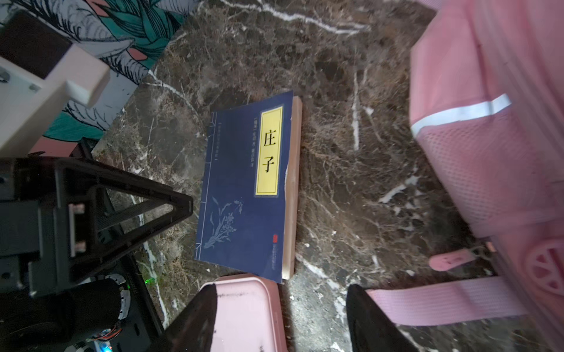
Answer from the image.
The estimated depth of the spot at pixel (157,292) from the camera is 0.276 m.
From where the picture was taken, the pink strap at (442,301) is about 0.154 m away.
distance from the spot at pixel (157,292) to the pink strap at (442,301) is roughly 0.328 m
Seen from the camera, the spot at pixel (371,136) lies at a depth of 0.205 m.
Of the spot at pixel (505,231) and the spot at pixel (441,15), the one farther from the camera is the spot at pixel (441,15).
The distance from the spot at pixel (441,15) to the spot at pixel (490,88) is 0.071 m.
